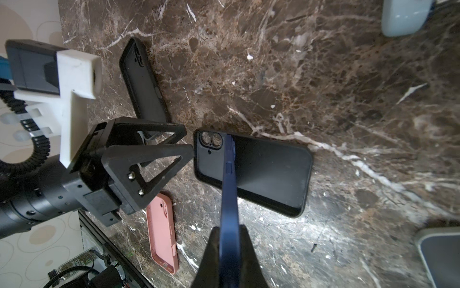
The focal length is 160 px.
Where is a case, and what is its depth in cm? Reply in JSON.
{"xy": [273, 175], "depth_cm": 17.7}
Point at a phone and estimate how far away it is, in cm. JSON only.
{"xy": [230, 199], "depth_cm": 9.0}
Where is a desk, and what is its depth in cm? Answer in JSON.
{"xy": [323, 75], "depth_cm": 14.4}
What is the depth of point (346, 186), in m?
0.147
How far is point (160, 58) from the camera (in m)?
0.248
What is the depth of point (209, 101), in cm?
21.3
